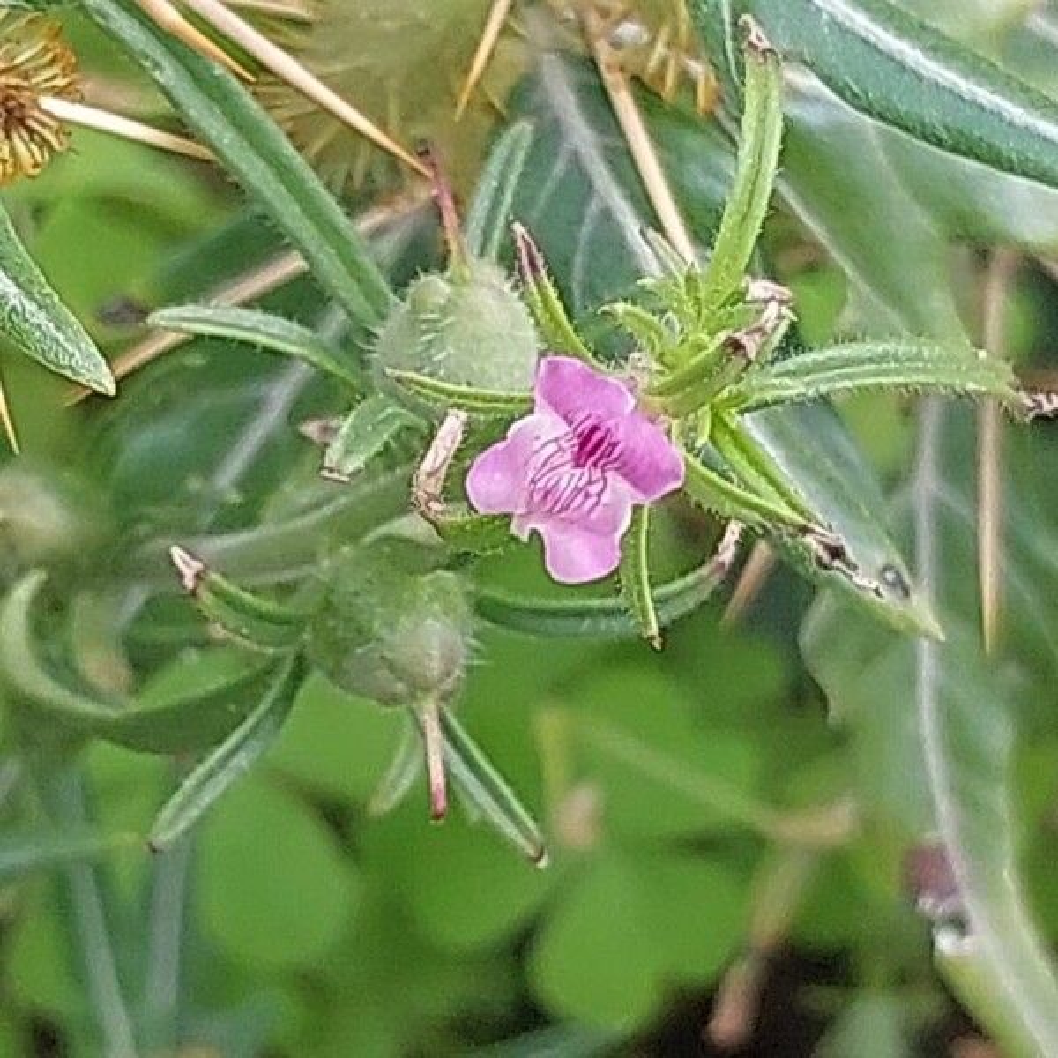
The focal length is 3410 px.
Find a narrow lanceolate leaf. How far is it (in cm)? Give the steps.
Location: (748, 173)
Endpoints: (720, 304), (762, 36)
Size in the image = sqrt((762 - 720)^2 + (304 - 36)^2) = 271 px
Actual size ≈ 1.3 cm
Depth = focal length * actual size / size in the image = 3410 * 1.3 / 271 = 16.4 cm
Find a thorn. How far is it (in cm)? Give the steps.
Location: (124, 127)
Endpoints: (41, 101), (216, 157)
Size in the image = sqrt((216 - 41)^2 + (157 - 101)^2) = 184 px
Actual size ≈ 1.0 cm
Depth = focal length * actual size / size in the image = 3410 * 1.0 / 184 = 18.5 cm
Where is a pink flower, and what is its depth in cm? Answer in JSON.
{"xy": [575, 469], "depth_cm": 15.2}
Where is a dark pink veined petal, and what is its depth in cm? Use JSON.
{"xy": [582, 538], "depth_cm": 15.3}
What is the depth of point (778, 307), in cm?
15.3
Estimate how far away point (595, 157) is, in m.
0.221
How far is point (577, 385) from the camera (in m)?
0.152
